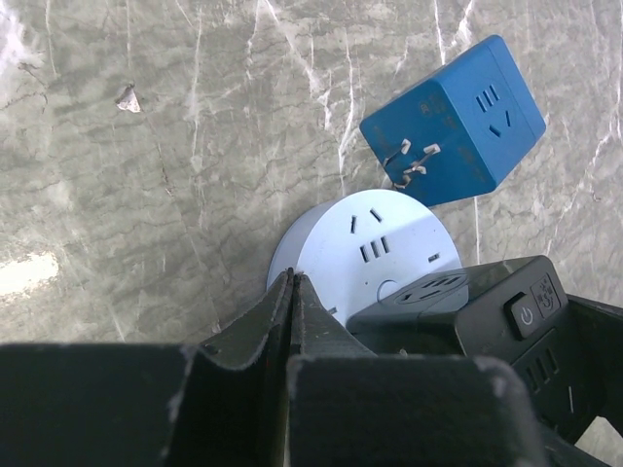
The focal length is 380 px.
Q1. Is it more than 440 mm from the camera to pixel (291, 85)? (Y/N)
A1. N

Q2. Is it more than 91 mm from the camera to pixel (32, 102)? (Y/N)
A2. Y

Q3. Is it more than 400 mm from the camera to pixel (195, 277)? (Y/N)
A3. N

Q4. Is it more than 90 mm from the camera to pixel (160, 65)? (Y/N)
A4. Y

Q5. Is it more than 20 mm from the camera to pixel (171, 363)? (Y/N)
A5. Y

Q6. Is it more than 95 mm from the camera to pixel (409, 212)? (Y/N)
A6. Y

